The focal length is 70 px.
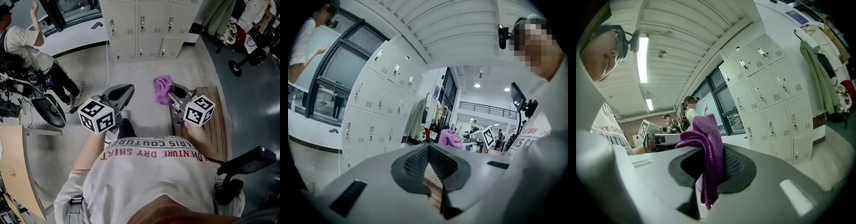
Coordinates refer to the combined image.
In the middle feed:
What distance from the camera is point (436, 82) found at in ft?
8.129

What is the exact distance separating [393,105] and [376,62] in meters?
0.612

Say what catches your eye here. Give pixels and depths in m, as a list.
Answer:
- cloth [449, 137]: 0.163 m

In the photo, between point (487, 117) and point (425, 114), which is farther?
point (487, 117)

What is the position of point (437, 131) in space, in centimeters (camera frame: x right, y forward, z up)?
(36.6, 253.8, -79.8)

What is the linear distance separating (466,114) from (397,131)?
6.479 m

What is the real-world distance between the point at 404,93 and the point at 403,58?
552 millimetres

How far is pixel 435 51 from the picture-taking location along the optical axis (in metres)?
1.516

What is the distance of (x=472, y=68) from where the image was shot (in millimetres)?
3570

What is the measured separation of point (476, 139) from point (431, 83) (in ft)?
7.727

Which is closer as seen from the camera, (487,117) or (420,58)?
(420,58)

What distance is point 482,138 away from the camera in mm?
173

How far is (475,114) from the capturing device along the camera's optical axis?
5.504 m

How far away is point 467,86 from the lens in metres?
5.648

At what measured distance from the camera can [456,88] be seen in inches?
229.70

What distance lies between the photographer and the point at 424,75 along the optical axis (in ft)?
6.238

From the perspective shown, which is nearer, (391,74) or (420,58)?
(391,74)

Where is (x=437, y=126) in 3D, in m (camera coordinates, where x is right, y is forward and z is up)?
(0.377, 2.643, -0.572)
